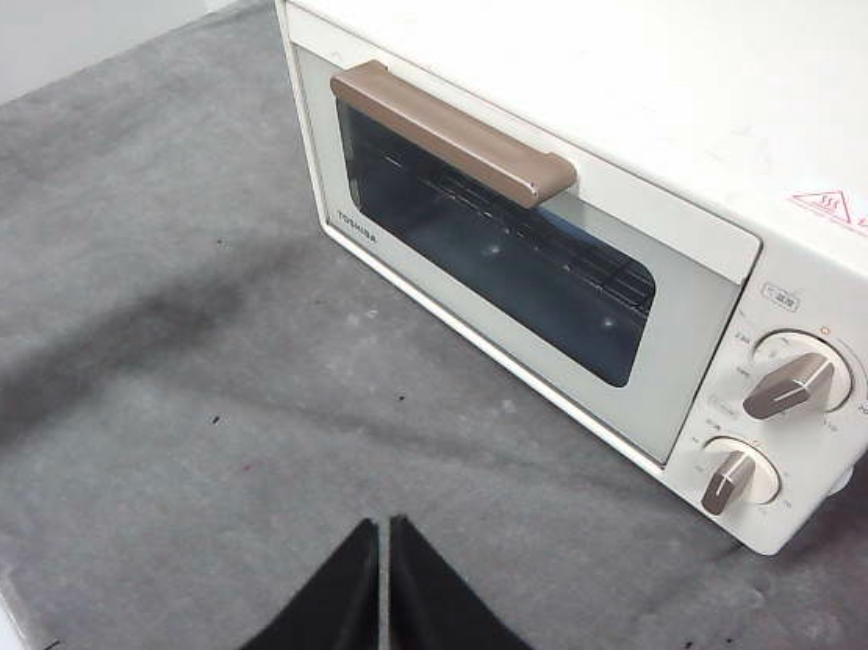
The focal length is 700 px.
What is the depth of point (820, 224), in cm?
24.1
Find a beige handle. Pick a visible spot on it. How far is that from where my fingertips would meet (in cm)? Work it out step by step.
Where the fingertips would meet: at (385, 541), depth ≈ 12.3 cm
Beige handle: at (449, 132), depth ≈ 32.3 cm
Forward = object depth - fingertip depth = 32.3 - 12.3 = 20.0 cm
Right of the fingertips ≈ 3.1 cm
Down from the fingertips ≈ -14.0 cm
Total distance = sqrt(forward^2 + right^2 + down^2) = sqrt(20.0^2 + 3.1^2 + (-14.0)^2) = 24.6 cm
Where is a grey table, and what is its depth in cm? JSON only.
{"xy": [150, 392], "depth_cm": 48.4}
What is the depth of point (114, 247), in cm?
58.1
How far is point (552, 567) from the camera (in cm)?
38.5
